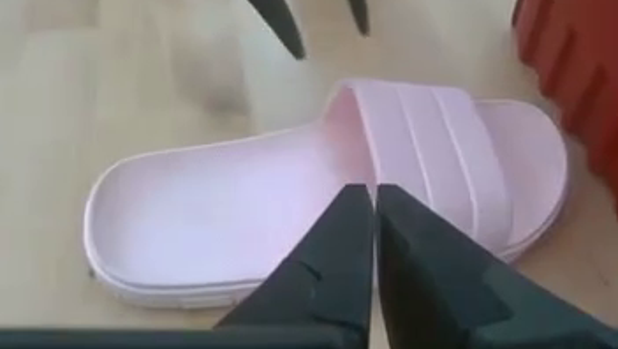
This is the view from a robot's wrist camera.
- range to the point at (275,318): 6.1 cm
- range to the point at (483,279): 6.8 cm
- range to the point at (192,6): 41.4 cm
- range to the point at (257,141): 31.6 cm
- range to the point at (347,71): 38.1 cm
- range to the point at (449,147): 28.1 cm
